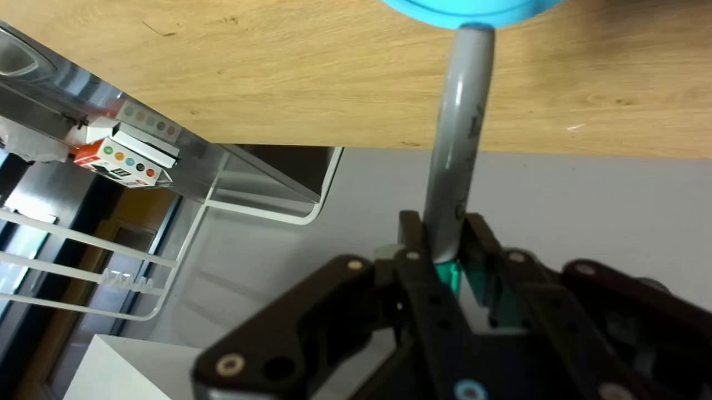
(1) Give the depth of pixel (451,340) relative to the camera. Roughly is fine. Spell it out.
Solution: eight centimetres
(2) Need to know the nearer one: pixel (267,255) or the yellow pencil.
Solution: yellow pencil not visible
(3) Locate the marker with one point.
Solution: (463,122)
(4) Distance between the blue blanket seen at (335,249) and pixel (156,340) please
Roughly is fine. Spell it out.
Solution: not visible
